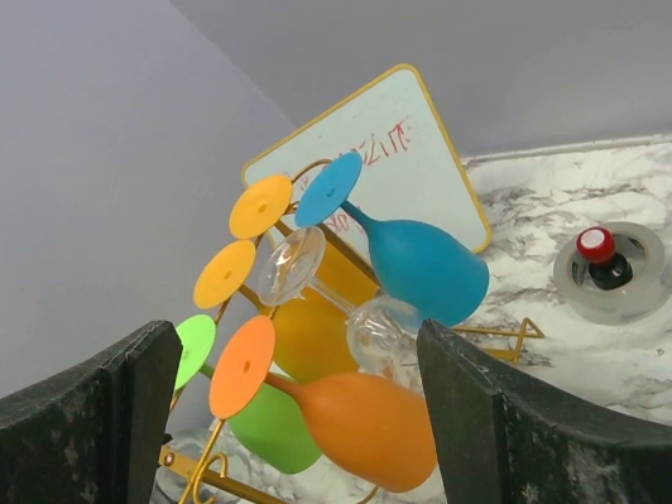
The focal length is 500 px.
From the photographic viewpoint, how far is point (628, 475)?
0.159 feet

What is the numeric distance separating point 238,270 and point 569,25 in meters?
0.482

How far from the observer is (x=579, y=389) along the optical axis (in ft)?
1.732

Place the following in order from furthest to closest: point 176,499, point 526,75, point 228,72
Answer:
point 228,72
point 176,499
point 526,75

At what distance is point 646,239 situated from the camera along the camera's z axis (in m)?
0.533

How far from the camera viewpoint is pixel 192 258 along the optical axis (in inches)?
35.82

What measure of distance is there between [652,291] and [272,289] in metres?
0.396

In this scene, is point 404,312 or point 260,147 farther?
point 260,147

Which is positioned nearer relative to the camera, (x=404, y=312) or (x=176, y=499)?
(x=404, y=312)

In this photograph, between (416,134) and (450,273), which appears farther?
(416,134)

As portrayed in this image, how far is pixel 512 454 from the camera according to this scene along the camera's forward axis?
0.253 feet

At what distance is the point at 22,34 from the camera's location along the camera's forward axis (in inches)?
28.67

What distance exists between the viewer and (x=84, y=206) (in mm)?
787

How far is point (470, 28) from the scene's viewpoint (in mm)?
654

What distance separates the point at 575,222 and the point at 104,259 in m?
0.717

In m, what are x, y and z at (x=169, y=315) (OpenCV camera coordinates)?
(-0.302, 0.115, 0.883)

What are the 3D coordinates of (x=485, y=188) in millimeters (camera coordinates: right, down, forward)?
(238, -100, 802)

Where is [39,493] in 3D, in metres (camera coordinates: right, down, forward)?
(-0.045, 0.037, 0.072)

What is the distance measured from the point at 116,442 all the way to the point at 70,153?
2.622 feet

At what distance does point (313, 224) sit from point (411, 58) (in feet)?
1.534

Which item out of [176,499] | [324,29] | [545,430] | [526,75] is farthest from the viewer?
[176,499]

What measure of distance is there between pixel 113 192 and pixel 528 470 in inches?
33.74

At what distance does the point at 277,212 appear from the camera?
0.454 metres
